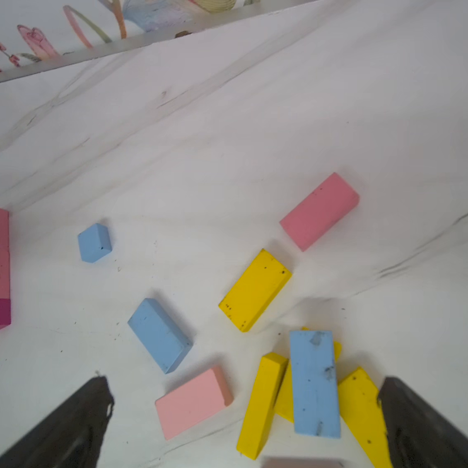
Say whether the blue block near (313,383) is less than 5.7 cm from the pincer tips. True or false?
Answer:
False.
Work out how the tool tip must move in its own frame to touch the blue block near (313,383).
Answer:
Right by 4.7 cm; down by 7.5 cm; forward by 6.3 cm.
